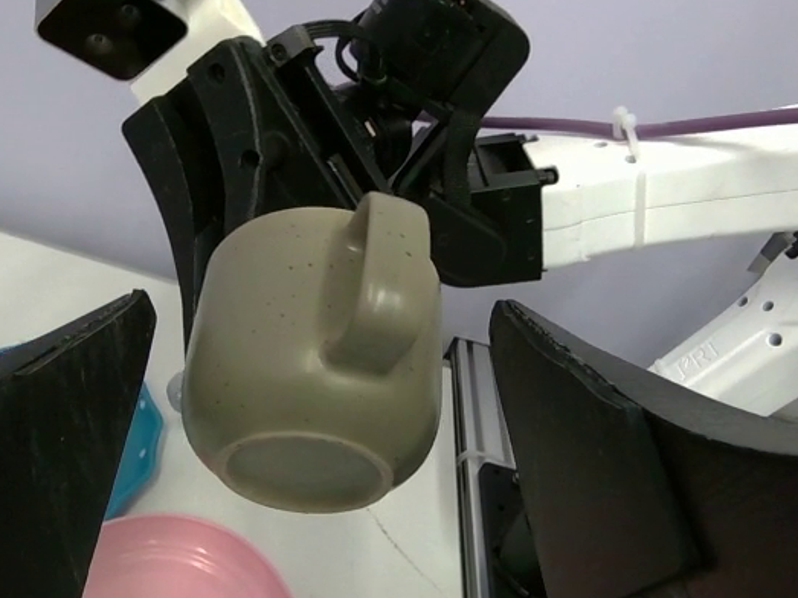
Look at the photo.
Query: Thinking about the teal plate at (139,456), would the mug need to go farther away from the camera or closer to the camera to end up in the same spot?
Result: farther
Query: Someone wants to drag the teal plate at (139,456) to the mug. Do they drag it right or left in the picture?
Result: right
Query: Hey, in this wrist-cam shot, is the pink plate at (167,557) down or up from the teal plate at (139,456)?
Result: down
Query: is the pink plate at (167,557) right of my fingertips? Yes or no?
Result: No
Query: How does the mug compare with the pink plate at (167,557) in distance from the camera? Answer farther or closer.
Result: closer
Query: In screen terms, is the pink plate at (167,557) up or down from the mug?
Result: down
